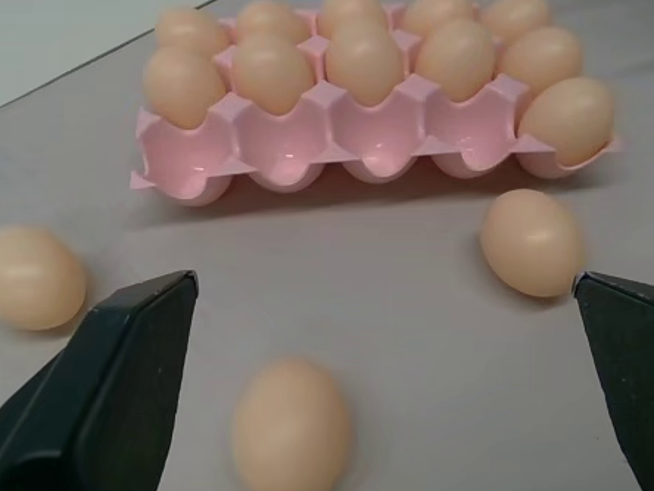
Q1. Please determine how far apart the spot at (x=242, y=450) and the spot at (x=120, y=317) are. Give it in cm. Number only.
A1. 11.0

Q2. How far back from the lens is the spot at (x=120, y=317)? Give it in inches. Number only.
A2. 2.9

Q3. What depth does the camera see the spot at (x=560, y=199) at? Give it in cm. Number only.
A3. 27.2

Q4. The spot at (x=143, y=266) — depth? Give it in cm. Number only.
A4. 25.1

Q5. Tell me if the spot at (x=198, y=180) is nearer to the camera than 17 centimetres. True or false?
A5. False

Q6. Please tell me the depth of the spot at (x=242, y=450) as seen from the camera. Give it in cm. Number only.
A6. 17.2

